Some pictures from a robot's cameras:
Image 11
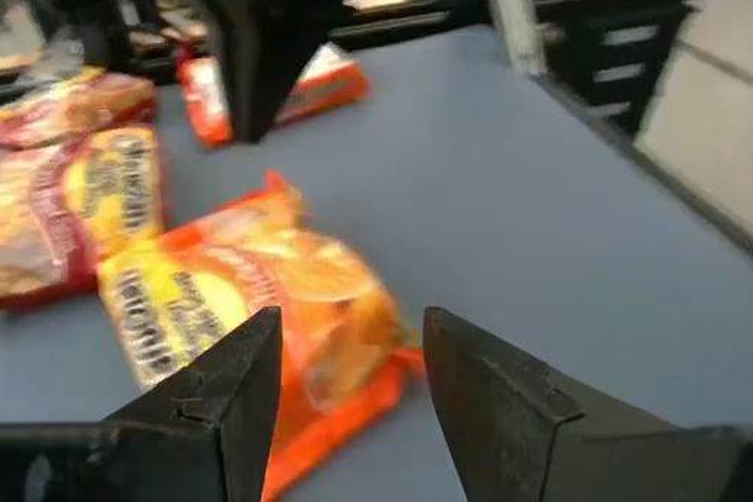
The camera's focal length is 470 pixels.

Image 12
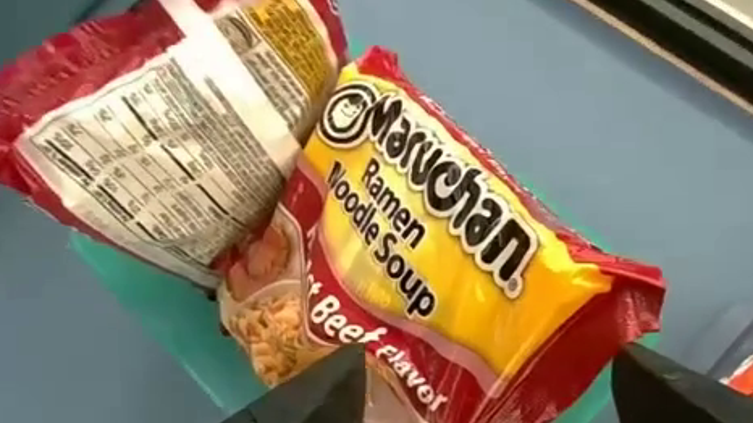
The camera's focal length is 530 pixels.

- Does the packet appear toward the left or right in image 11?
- left
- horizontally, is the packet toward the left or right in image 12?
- left
